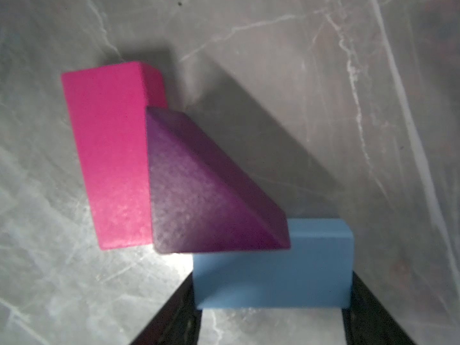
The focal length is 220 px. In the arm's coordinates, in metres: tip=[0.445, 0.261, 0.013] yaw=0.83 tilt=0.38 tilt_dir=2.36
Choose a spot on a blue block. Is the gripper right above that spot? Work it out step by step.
Blue block: pixel (304, 275)
Where the gripper would land: (260, 284)
Gap right in the picture ≈ 0.015 m
Gap up in the picture ≈ 0.014 m
Picture right, in the arm's axes = (cos(yaw), sin(yaw)) = (cos(0.83), sin(0.83)) = (0.675, 0.738)
Picture up, in the arm's axes = (-sin(yaw), cos(yaw)) = (-0.738, 0.675)
Move = gap right * picture right + gap up * picture up = 0.015 * (0.675, 0.738) + 0.014 * (-0.738, 0.675) = (0.000, 0.021) m
Target = tip + move = (0.445, 0.261) + (0.000, 0.021) = (0.445, 0.282) m
Length of the move = sqrt(0.000^2 + 0.021^2) = 0.021 m
Lined up (within 0.02 m)? 0.021 >= 0.02, so no
